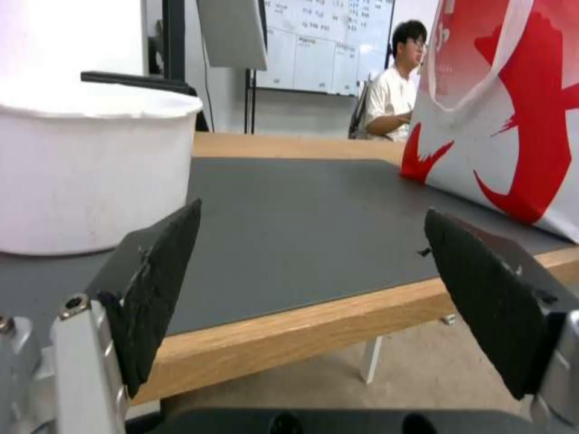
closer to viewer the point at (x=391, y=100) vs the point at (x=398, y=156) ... point at (x=398, y=156)
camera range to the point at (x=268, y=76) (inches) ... 112
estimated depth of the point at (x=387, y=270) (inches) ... 11
